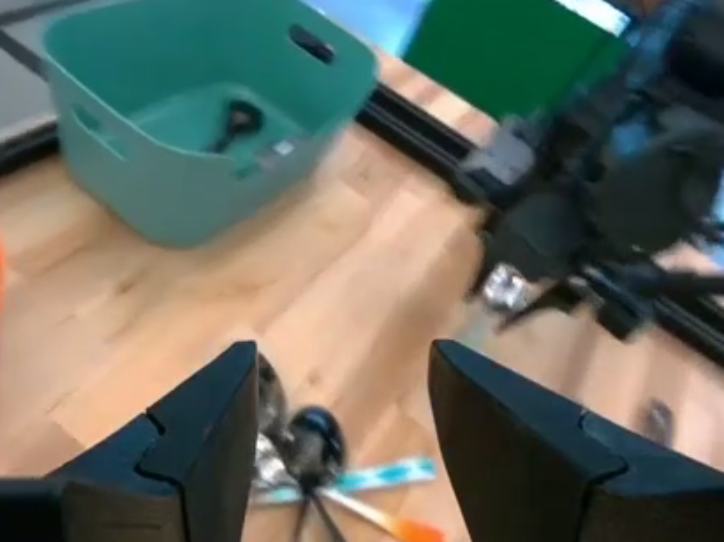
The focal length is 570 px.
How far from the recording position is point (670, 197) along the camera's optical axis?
34.1 centimetres

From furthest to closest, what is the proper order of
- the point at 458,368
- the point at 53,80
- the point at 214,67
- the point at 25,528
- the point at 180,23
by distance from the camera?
the point at 214,67 → the point at 180,23 → the point at 53,80 → the point at 458,368 → the point at 25,528

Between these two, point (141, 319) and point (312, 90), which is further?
point (312, 90)

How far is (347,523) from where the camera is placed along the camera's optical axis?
37.3cm

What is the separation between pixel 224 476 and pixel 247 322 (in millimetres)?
374

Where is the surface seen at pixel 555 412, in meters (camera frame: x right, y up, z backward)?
(0.025, -0.018, -0.078)

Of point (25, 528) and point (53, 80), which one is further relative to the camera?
point (53, 80)

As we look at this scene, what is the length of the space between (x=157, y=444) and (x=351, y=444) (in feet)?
1.19

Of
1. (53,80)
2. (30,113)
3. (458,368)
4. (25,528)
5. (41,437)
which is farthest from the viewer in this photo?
(30,113)

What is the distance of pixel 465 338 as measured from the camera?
52.0 cm

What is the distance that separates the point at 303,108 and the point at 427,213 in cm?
17.1

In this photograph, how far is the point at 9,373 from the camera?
13.49 inches

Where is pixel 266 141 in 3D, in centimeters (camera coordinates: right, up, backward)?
(-9.9, 13.4, -58.2)

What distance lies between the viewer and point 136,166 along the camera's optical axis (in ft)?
1.26

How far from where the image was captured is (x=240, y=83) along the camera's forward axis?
1.993 feet

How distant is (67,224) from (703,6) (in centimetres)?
46.1

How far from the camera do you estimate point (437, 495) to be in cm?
41.2

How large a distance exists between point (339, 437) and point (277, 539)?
0.08 m

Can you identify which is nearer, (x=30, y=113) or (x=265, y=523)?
(x=265, y=523)

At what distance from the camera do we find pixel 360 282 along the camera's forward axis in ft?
1.69

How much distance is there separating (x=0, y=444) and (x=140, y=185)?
19.3cm

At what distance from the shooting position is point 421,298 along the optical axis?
53.2cm

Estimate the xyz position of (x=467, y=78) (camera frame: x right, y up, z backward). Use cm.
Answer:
(32.5, 60.7, -183.9)
